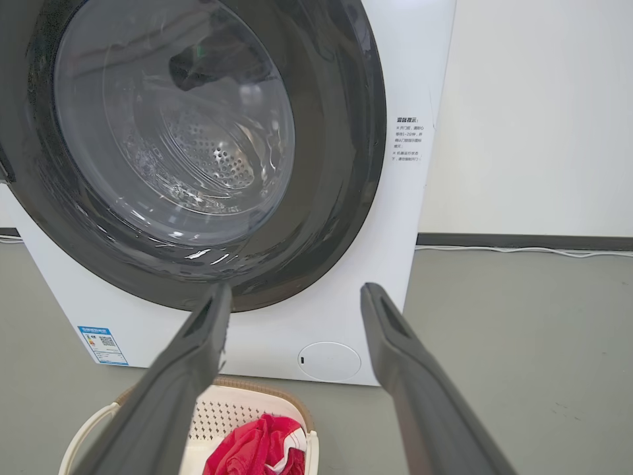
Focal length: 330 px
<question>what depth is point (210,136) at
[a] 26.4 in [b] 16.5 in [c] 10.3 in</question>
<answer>[b]</answer>
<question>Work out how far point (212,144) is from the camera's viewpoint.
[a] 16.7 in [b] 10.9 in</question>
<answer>[a]</answer>
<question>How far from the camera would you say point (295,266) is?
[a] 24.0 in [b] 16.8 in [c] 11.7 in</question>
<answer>[b]</answer>
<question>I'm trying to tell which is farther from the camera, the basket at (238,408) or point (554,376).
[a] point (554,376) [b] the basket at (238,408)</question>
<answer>[a]</answer>
